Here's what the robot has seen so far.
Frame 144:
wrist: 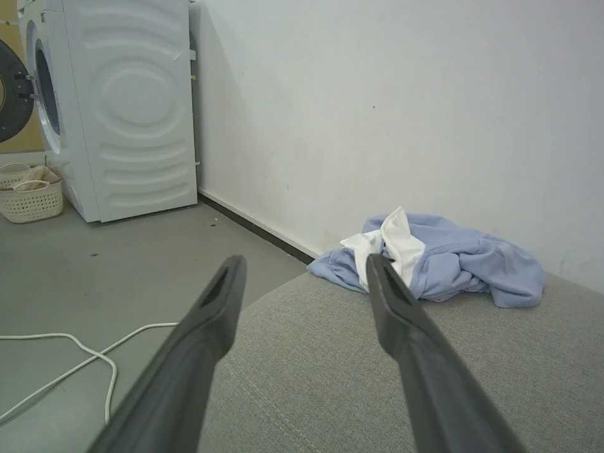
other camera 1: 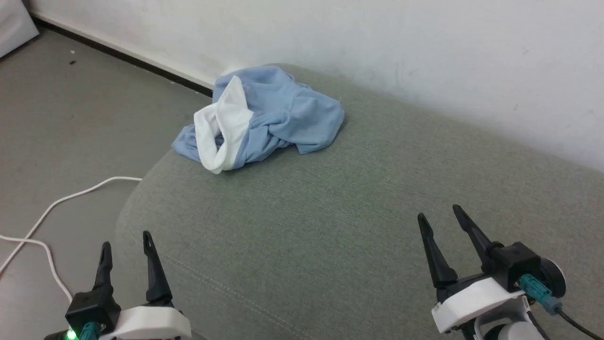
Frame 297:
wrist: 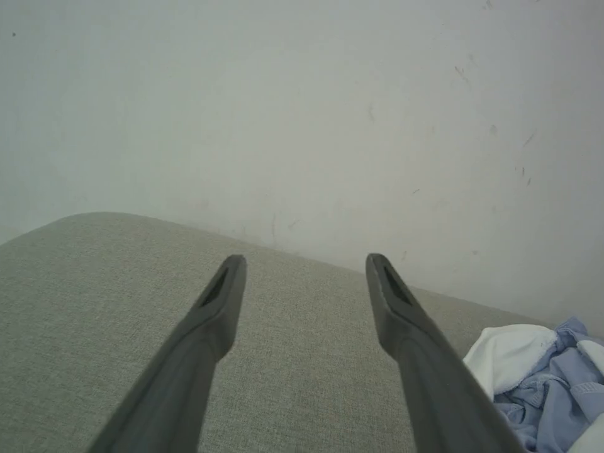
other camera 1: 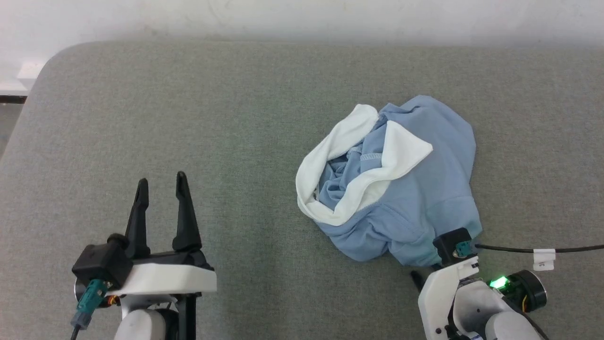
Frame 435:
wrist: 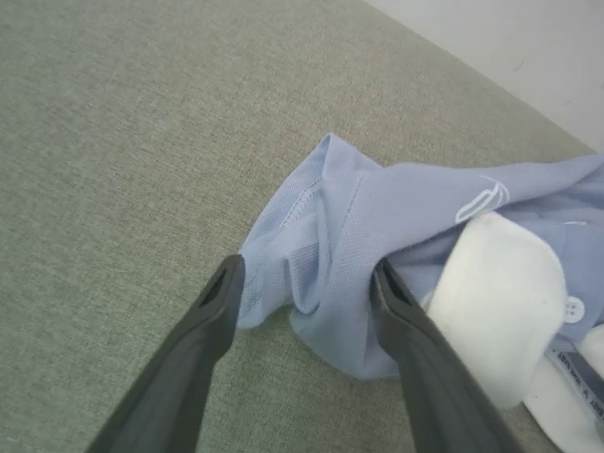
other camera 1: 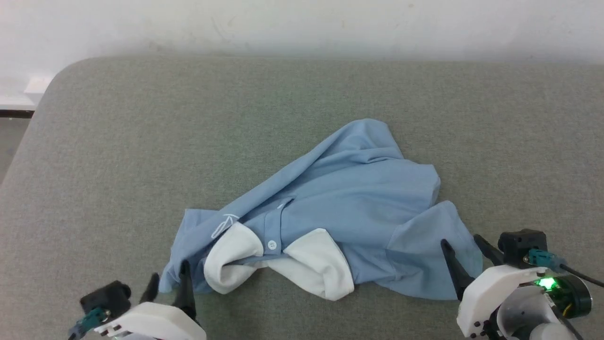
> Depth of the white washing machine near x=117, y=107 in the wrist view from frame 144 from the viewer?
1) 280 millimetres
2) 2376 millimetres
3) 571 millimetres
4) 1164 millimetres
4
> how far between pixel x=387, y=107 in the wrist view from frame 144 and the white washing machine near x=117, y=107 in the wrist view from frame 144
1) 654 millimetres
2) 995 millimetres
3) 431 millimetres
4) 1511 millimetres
2
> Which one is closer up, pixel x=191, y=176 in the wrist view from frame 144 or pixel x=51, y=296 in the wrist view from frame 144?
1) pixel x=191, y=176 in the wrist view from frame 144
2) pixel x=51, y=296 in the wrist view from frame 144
2
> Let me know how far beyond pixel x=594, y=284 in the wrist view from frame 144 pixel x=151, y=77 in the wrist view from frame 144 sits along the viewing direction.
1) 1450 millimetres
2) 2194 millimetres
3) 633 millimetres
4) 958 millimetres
3
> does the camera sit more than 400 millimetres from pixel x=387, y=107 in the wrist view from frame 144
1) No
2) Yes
2
